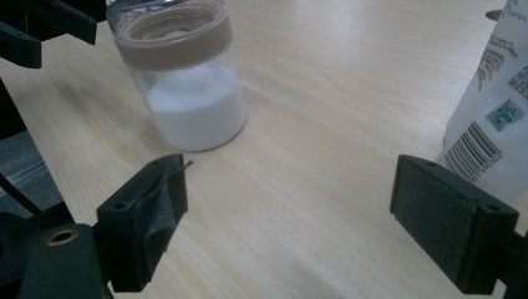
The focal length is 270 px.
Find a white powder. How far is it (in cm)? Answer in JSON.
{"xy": [198, 106], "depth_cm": 19.6}
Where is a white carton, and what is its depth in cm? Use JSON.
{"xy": [497, 112], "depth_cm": 13.9}
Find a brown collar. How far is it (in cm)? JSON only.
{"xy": [173, 37], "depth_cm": 16.1}
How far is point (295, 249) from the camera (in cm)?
15.8
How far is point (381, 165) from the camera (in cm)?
19.6
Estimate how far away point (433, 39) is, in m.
0.319
